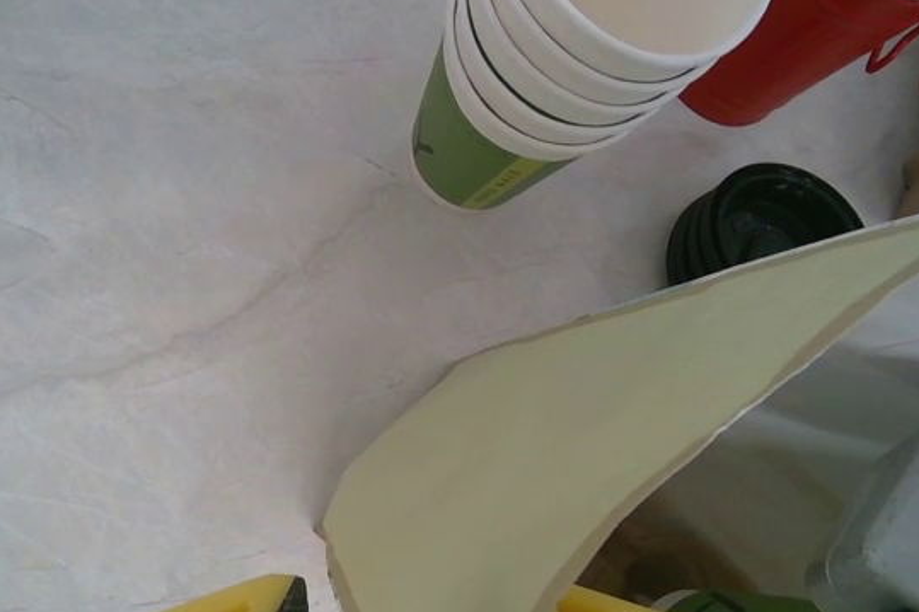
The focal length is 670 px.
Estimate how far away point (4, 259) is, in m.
0.30
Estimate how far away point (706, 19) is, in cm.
19.4
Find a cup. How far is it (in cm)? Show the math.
Location: (647, 12)
Opposite edges: (532, 13), (761, 13)
Apparent size = 761 − 532 = 229 px
Physical size ≈ 6.9 cm
Distance from the camera = focal length × physical size ÷ apparent size = 670 × 6.9 ÷ 229 = 20.2 cm
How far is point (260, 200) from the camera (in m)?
0.33
